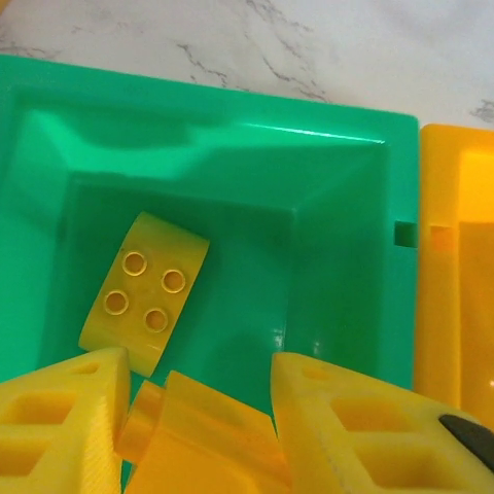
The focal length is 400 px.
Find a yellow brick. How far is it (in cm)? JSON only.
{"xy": [200, 432], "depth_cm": 8.1}
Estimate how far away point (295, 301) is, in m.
0.17
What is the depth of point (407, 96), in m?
0.20
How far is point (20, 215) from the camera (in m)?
0.12
